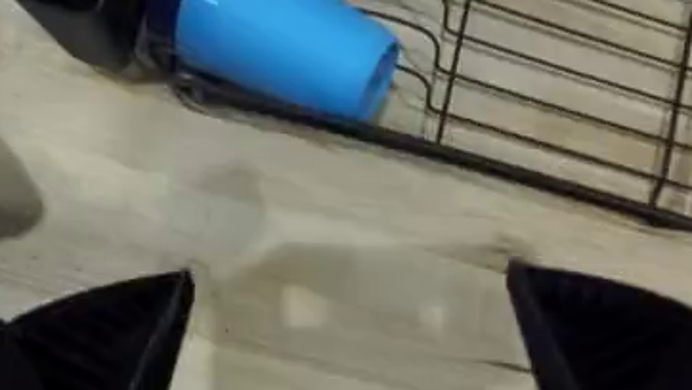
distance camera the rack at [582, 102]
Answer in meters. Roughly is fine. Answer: Approximately 0.48 m.
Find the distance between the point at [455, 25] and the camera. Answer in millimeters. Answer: Its depth is about 477 mm.
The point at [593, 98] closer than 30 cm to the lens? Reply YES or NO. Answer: NO
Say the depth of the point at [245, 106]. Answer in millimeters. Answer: Its depth is about 446 mm.
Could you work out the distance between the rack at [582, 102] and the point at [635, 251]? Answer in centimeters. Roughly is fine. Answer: About 11 cm apart.
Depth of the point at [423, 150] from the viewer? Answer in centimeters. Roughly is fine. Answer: Somewhere near 45 cm.
